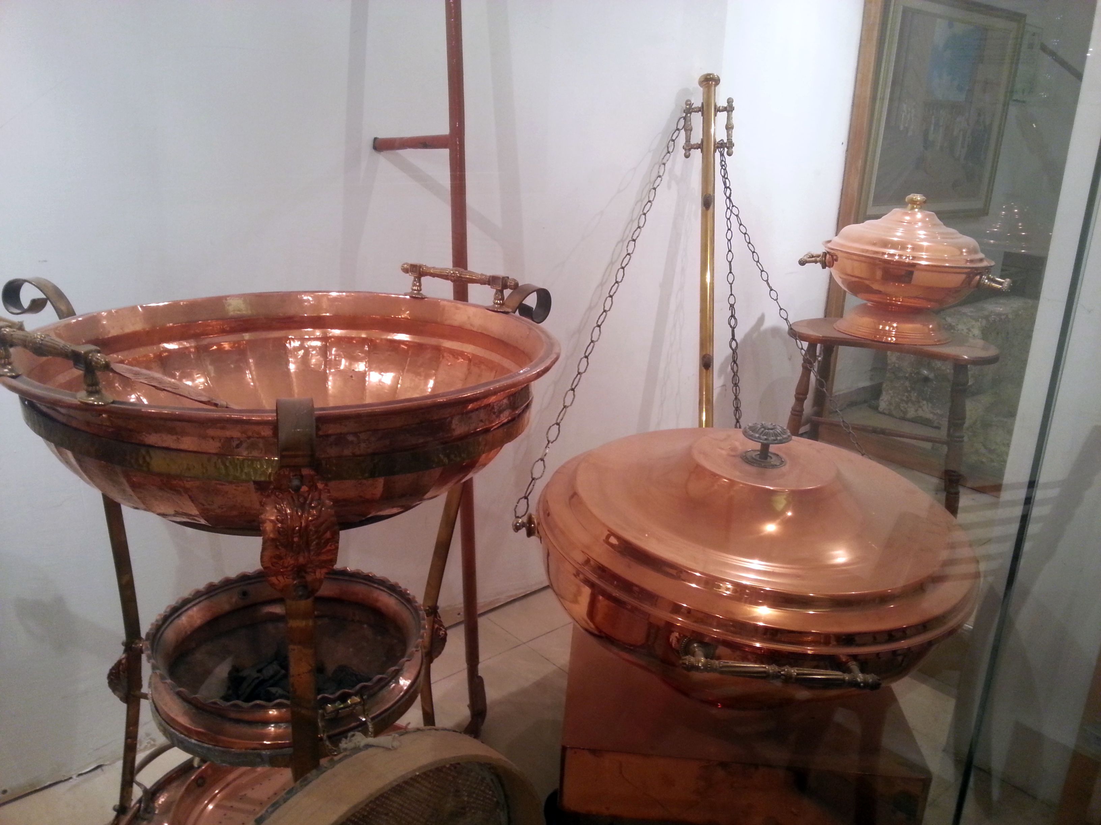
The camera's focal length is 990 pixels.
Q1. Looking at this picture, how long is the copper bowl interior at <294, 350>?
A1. 0.50 metres.

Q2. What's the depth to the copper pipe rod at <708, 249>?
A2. 1.32 metres.

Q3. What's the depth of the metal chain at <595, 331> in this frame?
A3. 1.43 metres.

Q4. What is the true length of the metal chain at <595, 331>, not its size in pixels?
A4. 0.65 metres.

